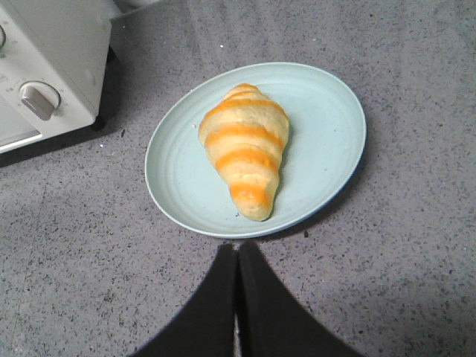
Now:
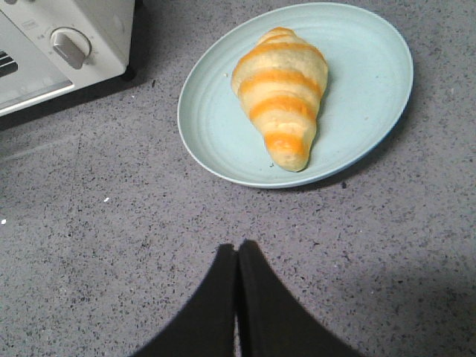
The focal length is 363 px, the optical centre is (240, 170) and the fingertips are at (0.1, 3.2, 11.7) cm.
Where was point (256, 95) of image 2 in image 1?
[222, 147]
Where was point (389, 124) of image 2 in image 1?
[346, 175]
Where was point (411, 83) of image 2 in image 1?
[364, 138]
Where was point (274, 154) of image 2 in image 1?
[239, 204]
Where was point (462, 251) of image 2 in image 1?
[418, 300]
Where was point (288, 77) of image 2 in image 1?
[251, 131]
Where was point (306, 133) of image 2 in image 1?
[269, 184]
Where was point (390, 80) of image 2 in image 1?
[346, 134]
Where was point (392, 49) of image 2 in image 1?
[347, 106]
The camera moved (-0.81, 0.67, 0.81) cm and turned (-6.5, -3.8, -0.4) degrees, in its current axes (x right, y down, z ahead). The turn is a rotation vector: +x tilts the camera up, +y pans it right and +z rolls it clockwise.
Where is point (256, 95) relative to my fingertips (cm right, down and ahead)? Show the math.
Same point in image 1: (222, 147)
Lens distortion: small
With the camera's turn undone = (222, 147) rotated by (6.5, 3.8, 0.4) degrees = (246, 105)
Parallax in x = 246 − 256 = -10 px
Pixels from centre = 246 − 240 = 6 px
Depth = (focal length × move right − pixels from centre × move ahead) ÷ parallax = (363 × (-0.81) − 6 × 0.81) ÷ (-10) = (-294.03 − 4.86) ÷ (-10) = -298.89 ÷ (-10) = 29.9 cm
Right of the camera = (x − centre x) × depth ÷ focal length = (256 − 240) × 29.9 ÷ 363 = 1.3 cm
Down from the camera = (y − centre y) × depth ÷ focal length = (95 − 170) × 29.9 ÷ 363 = -6.2 cm
From the fingertips = (right, down, depth) − fingertips = (1.3, -6.2, 29.9) − (0.1, 3.2, 11.7) = (1.2, -9.4, 18.2) cm
Would the fingertips close on that exact spot? no
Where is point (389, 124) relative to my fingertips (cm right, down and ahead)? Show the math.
Same point in image 1: (346, 175)
Lens distortion: small, but the parallax is too slight for a reliable depth
Depth ≈ 25.9 cm
Right of the camera = (x − centre x) × depth ÷ focal length = (389 − 240) × 25.9 ÷ 363 = 10.6 cm
Down from the camera = (y − centre y) × depth ÷ focal length = (124 − 170) × 25.9 ÷ 363 = -3.3 cm
From the fingertips = (right, down, depth) − fingertips = (10.6, -3.3, 25.9) − (0.1, 3.2, 11.7) = (10.5, -6.5, 14.2) cm
Would the fingertips close on that exact spot? no
